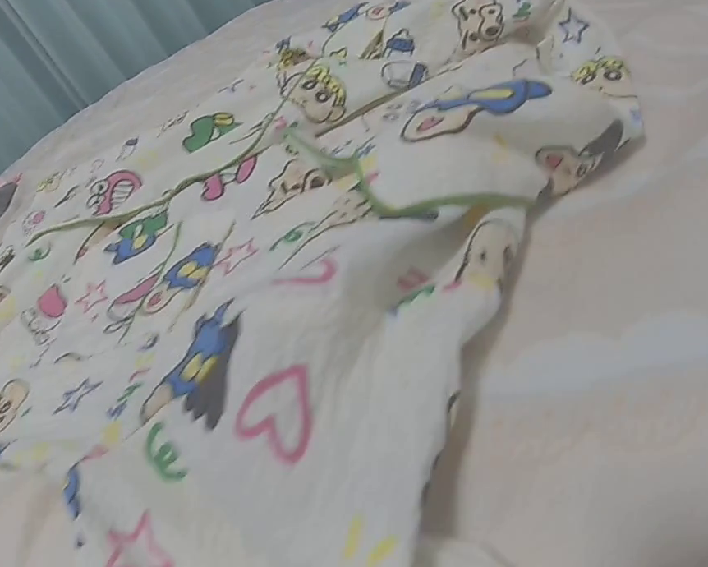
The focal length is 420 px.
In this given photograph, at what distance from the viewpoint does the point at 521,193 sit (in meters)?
0.149

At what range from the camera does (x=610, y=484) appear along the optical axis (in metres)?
0.088

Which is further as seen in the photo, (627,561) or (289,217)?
(289,217)

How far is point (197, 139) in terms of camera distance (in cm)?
34.8

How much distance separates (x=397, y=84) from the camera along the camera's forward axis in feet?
0.931

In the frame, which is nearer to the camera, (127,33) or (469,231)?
(469,231)

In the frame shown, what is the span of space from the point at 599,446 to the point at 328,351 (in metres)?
0.071

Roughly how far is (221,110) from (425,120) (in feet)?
0.882

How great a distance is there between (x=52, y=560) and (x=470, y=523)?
0.145 m

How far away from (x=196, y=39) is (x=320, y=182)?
62.26 inches

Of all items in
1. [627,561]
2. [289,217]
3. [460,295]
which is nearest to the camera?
[627,561]

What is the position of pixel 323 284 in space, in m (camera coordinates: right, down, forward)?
(-0.008, 0.000, 0.113)

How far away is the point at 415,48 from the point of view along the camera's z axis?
0.961 feet

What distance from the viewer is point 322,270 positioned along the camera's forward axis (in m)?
0.117

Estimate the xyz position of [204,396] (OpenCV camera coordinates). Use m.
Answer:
(-0.045, 0.033, 0.120)

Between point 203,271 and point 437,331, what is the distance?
0.129 meters

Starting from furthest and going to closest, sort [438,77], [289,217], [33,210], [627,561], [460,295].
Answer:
1. [33,210]
2. [438,77]
3. [289,217]
4. [460,295]
5. [627,561]

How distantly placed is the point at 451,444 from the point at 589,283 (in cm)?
6.9

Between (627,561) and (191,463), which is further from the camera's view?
(191,463)

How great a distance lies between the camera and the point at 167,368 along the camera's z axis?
147 millimetres

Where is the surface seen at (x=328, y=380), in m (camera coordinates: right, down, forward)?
(-0.006, 0.022, 0.099)

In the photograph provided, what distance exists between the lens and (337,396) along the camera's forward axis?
98 millimetres

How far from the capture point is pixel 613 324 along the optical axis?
118 mm
